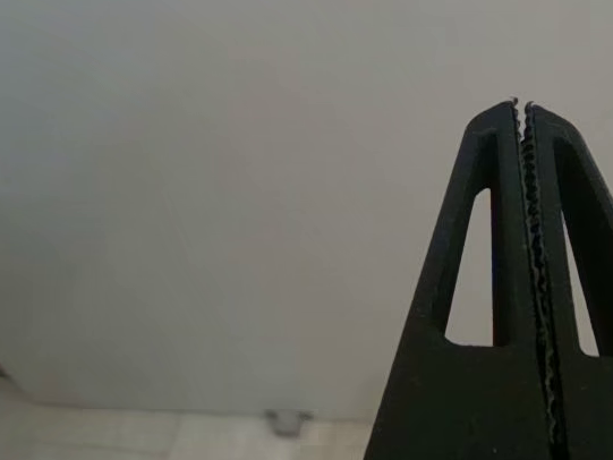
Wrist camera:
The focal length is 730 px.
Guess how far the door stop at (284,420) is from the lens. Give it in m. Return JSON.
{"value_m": 0.883}
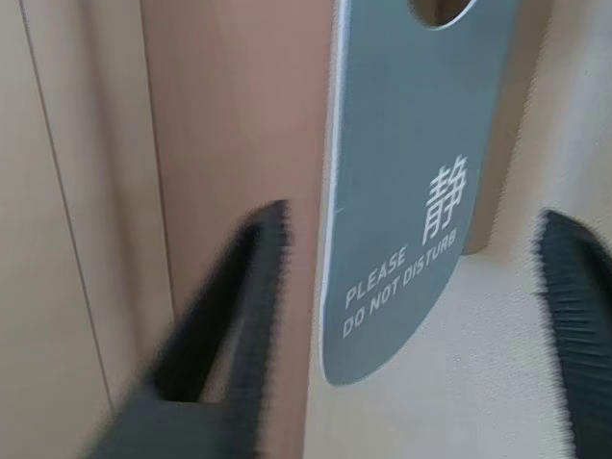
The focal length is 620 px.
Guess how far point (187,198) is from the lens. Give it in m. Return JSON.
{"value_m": 0.641}
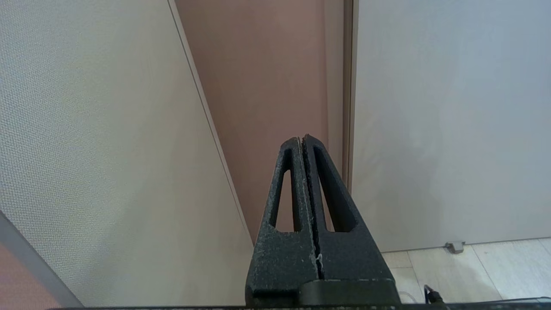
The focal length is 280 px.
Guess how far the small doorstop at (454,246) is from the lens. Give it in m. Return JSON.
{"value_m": 0.784}
